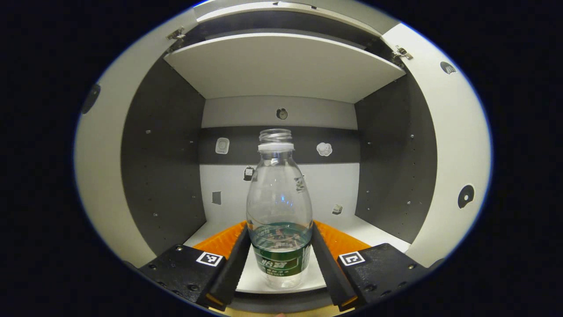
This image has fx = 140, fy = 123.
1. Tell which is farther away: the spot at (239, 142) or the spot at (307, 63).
the spot at (239, 142)
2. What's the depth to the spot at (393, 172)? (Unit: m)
about 0.252 m
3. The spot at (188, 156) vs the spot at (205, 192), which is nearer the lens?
the spot at (188, 156)
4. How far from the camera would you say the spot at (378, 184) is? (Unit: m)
about 0.304 m
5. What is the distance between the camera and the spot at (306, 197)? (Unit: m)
about 0.113 m
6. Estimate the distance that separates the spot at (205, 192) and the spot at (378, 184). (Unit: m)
about 0.478 m
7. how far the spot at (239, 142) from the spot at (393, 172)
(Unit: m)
about 0.403 m
